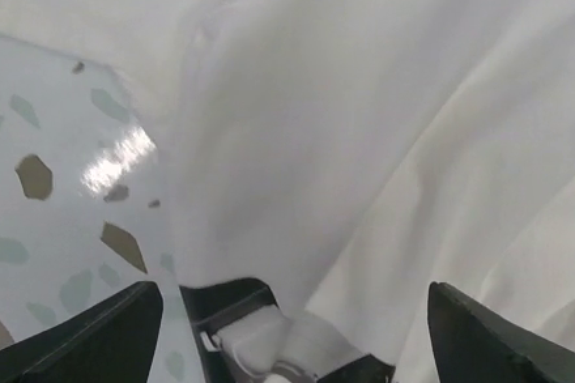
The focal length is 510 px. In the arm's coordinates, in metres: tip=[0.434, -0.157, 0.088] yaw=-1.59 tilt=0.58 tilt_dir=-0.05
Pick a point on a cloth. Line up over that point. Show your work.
Cloth: at (395, 93)
Spot straight below the gripper: (295, 222)
Offset right in the picture ≈ 0.041 m
Offset up in the picture ≈ 0.054 m
Picture right, in the arm's axes = (cos(yaw), sin(yaw)) = (cos(-1.59), sin(-1.59)) = (-0.019, -1.000)
Picture up, in the arm's axes = (-sin(yaw), cos(yaw)) = (1.000, -0.019)
Move = offset right × picture right + offset up × picture up = 0.041 × (-0.019, -1.000) + 0.054 × (1.000, -0.019) = (0.053, -0.042) m
New position = tip + move = (0.434, -0.157) + (0.053, -0.042) = (0.487, -0.199) m
Length of the move = √(0.053² + (-0.042)²) = 0.068 m
Lined up before the move (within 0.02 m)? 0.068 ≥ 0.02, so no
